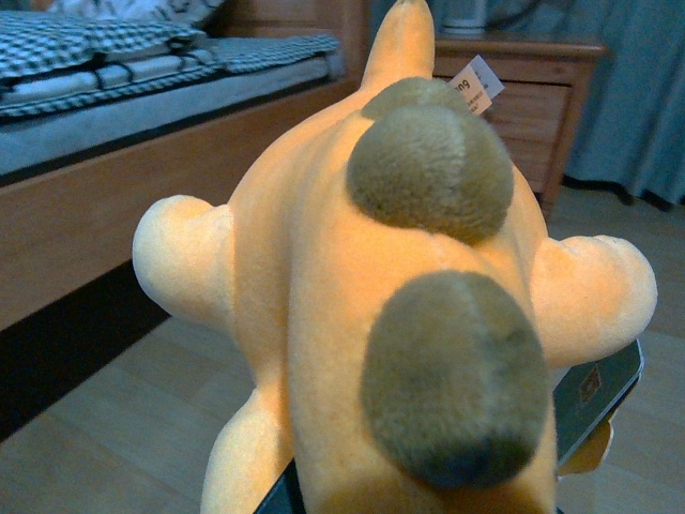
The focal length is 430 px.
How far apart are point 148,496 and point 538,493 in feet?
2.307

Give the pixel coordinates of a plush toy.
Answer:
(311, 300)

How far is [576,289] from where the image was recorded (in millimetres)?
120

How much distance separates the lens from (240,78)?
801 mm

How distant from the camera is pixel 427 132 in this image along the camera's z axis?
0.058 m

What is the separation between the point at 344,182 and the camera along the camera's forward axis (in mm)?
65

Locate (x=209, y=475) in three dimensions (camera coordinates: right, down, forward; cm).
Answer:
(-3.4, 5.4, 10.6)

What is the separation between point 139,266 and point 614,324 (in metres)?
0.148

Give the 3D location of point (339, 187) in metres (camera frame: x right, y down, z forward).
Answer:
(0.000, -0.011, 0.066)

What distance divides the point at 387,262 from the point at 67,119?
0.692 m

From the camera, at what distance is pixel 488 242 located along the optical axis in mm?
61

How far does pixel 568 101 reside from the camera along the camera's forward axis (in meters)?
1.162

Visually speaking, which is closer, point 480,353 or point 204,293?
point 480,353

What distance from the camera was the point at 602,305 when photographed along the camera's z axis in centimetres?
12.2

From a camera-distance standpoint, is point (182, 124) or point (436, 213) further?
point (182, 124)

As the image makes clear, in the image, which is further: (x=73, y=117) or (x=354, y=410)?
(x=73, y=117)

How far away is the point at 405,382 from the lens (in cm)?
5.0
